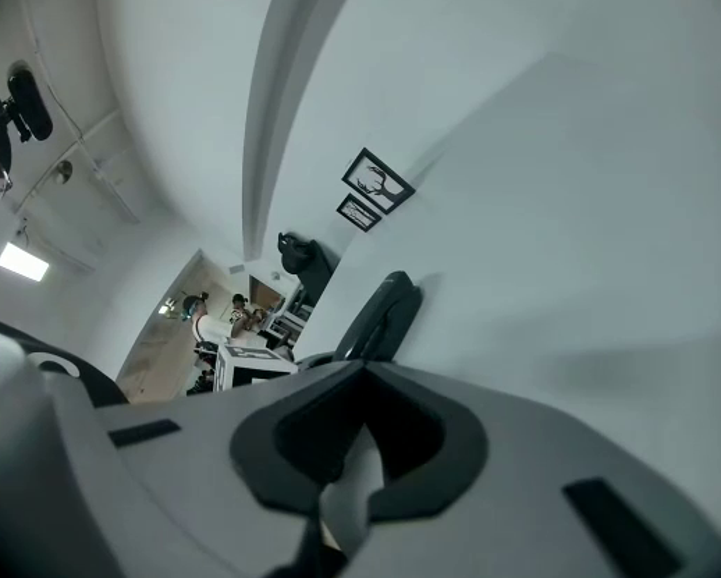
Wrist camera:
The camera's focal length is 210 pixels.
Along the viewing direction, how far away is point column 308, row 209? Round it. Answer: 131 centimetres
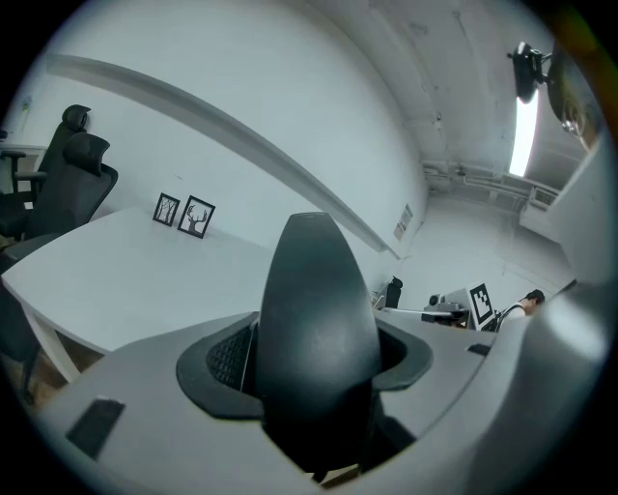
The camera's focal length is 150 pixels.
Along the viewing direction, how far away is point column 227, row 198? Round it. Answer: 92 centimetres
